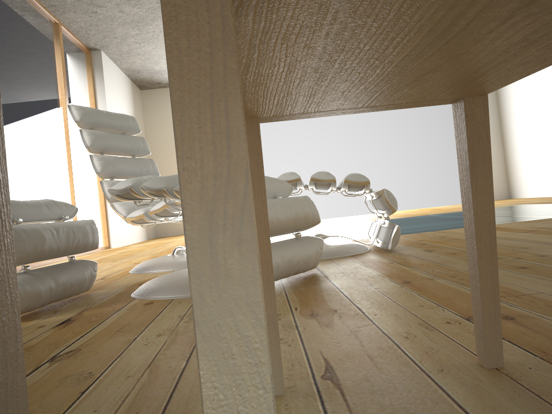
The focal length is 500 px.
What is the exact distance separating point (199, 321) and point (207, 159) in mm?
88

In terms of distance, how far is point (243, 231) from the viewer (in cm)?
28

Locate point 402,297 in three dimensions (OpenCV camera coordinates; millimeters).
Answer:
(328, 233, 1313)

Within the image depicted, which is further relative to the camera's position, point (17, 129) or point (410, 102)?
point (17, 129)

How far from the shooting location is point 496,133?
8479mm

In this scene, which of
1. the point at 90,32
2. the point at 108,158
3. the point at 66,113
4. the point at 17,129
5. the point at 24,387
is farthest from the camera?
the point at 90,32

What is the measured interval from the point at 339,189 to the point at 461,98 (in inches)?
71.1

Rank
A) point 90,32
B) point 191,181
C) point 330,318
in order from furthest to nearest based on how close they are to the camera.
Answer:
point 90,32 > point 330,318 > point 191,181

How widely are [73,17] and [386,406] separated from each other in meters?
5.48

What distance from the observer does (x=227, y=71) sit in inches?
10.9

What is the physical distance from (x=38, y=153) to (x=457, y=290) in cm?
409

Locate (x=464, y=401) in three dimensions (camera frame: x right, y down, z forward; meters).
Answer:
(0.23, 0.24, 0.63)

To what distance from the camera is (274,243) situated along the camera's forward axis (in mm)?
1753

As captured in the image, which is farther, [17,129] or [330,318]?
[17,129]

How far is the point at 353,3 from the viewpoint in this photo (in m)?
0.32

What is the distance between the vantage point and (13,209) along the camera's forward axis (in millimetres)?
1681

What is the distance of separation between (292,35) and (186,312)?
1.17m

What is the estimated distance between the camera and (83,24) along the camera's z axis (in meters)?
5.34

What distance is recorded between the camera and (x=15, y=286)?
45cm

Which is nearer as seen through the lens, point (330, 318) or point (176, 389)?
point (176, 389)

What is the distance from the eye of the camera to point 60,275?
179cm

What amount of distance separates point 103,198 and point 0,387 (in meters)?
6.03

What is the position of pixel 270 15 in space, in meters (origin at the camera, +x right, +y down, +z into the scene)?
(0.00, -0.12, 0.32)
